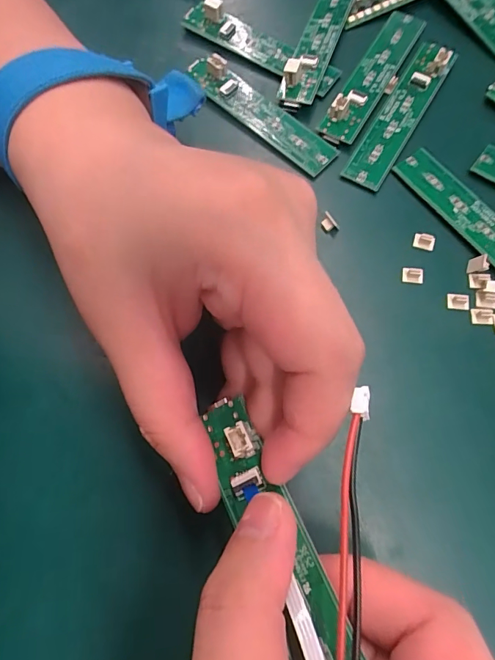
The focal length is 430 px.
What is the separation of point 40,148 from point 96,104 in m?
0.021

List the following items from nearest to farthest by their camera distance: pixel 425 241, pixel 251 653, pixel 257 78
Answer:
1. pixel 251 653
2. pixel 425 241
3. pixel 257 78

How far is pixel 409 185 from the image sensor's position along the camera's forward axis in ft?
0.599

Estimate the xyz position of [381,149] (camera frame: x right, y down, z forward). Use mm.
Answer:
(58, -78, 187)

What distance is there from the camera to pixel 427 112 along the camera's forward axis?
0.193 meters

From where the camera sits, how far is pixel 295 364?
93mm

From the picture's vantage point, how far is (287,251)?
0.302 ft

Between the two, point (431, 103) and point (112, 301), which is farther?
point (431, 103)

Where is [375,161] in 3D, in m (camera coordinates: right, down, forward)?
(0.055, -0.072, 0.185)

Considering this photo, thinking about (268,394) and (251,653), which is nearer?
(251,653)

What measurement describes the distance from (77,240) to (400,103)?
0.160 m

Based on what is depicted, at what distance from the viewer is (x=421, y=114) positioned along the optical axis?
19.2 cm

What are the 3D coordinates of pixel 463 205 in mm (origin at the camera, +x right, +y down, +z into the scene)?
(88, -51, 177)

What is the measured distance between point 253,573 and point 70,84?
143mm

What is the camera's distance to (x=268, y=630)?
0.284ft

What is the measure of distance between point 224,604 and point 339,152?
17.5 cm

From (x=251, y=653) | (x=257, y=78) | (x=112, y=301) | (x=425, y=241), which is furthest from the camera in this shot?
(x=257, y=78)

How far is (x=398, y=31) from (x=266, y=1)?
68 millimetres

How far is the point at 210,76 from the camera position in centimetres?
20.0

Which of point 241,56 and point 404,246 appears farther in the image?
point 241,56

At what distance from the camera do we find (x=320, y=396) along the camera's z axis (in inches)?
3.68

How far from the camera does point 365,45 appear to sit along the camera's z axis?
0.204 meters
